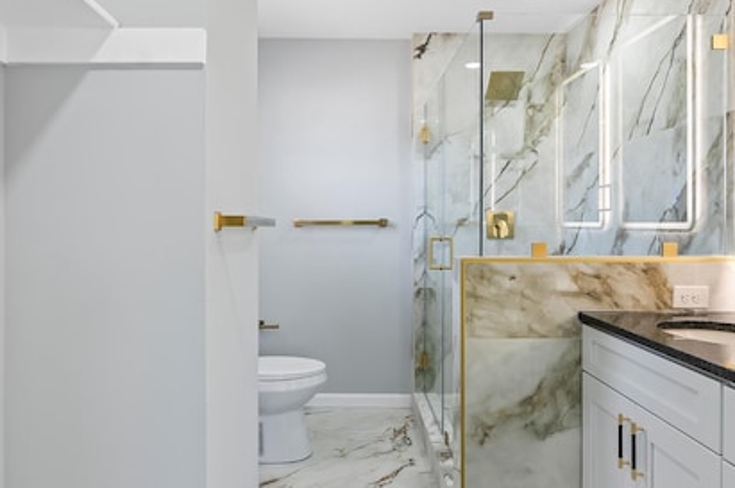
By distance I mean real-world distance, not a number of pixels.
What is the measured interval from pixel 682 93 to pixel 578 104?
35cm

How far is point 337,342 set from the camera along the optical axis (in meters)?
4.17

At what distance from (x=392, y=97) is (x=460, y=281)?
221 centimetres

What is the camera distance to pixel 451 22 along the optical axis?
3.88 meters

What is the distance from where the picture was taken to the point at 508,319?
7.30 feet

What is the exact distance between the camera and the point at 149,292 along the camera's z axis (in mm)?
1509

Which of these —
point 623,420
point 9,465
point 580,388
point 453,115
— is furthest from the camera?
point 453,115

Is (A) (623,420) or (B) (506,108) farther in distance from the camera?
(B) (506,108)

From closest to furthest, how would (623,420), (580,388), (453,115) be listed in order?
(623,420)
(580,388)
(453,115)

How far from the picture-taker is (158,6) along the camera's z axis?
152 centimetres

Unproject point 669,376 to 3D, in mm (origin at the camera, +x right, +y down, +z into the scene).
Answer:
(745, 329, 1627)

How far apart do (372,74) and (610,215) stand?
2199 millimetres

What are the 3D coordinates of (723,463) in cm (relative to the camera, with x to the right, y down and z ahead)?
(76, 47, 141)

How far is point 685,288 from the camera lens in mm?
2221

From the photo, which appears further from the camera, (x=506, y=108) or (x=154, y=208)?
(x=506, y=108)

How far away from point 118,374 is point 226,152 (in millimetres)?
663

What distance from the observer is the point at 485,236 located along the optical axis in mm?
2343

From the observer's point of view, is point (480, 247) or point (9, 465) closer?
point (9, 465)

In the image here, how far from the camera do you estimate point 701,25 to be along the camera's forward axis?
237 cm

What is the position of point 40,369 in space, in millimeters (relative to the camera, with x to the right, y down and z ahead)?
(-779, 298, 1499)

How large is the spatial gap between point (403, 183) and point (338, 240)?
0.55 m

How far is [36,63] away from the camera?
1490mm

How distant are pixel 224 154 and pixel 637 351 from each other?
1.25 metres
